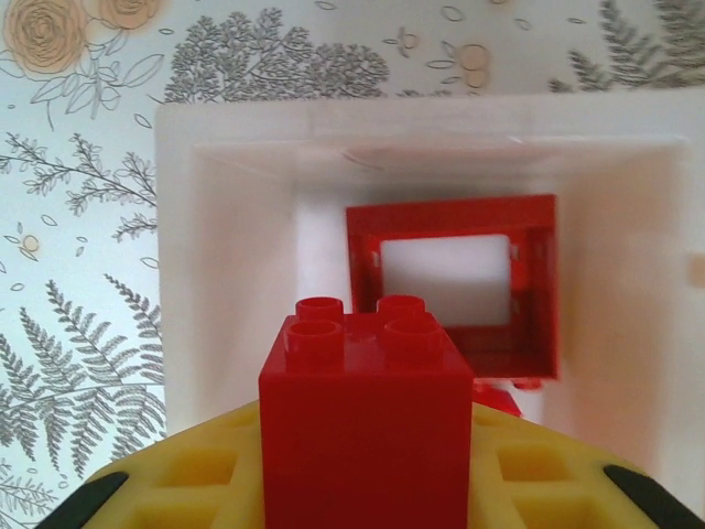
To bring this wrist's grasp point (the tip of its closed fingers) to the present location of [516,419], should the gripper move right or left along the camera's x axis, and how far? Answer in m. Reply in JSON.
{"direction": "right", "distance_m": 0.028}

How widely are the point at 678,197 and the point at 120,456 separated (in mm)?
228

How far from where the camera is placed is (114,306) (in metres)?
0.189

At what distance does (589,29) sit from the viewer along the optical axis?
152 millimetres

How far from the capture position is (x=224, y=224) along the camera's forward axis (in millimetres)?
111

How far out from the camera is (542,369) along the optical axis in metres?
0.135

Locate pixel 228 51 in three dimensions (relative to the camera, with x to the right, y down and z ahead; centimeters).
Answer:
(-5.1, -8.6, 17.1)

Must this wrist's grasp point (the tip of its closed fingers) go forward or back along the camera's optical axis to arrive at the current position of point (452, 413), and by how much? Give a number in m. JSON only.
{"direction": "back", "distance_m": 0.032}

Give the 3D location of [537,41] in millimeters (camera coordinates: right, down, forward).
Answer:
(66, -82, 155)

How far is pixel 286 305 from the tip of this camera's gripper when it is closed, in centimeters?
7.7

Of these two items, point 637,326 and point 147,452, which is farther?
point 637,326

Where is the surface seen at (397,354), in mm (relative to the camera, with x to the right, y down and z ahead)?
(6, 14, 65)

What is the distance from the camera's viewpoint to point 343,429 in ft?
0.203

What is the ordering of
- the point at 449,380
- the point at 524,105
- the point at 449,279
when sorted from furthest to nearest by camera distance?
the point at 449,279, the point at 524,105, the point at 449,380

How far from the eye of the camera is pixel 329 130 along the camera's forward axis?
9.2cm

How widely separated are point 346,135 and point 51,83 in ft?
0.546

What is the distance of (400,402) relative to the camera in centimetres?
6.1

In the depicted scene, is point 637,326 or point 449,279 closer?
point 637,326

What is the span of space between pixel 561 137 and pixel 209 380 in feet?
0.314

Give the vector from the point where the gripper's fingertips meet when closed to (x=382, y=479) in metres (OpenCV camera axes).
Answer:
(0.002, -0.002, -0.030)

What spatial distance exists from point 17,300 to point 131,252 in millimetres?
63

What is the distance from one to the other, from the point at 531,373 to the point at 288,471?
0.315 ft

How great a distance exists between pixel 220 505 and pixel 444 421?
3.3 cm

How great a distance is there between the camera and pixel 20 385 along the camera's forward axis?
0.654ft

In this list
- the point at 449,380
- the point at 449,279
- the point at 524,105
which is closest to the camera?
the point at 449,380

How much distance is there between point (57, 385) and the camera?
0.644 ft
